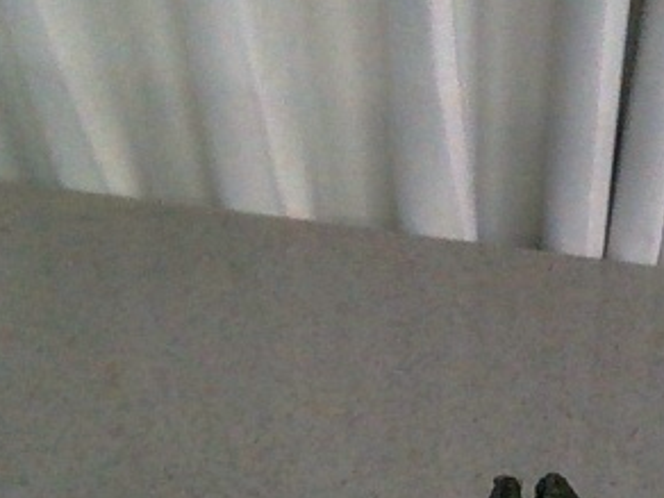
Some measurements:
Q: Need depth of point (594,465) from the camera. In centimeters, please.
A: approximately 41.8 centimeters
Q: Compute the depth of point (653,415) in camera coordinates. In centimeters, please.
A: approximately 44.3 centimeters
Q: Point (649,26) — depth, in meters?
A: approximately 0.477 meters
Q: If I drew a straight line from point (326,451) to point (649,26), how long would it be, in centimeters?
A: approximately 28.2 centimeters
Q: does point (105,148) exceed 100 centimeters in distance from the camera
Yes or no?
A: no
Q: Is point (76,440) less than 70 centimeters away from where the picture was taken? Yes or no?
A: yes
